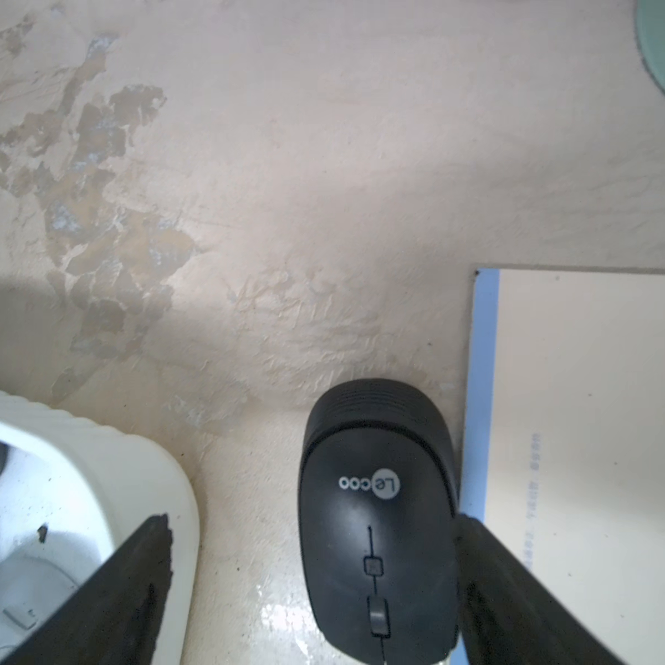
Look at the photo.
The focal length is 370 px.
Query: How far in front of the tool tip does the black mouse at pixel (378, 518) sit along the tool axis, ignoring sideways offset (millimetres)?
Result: ~25 mm
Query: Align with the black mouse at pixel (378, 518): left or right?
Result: Right
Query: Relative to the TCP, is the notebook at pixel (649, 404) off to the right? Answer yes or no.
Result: Yes
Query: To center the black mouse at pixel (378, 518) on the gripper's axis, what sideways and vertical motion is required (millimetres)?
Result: Right by 22 mm; down by 23 mm
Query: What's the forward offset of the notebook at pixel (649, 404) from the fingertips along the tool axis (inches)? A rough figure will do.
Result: ~2 in
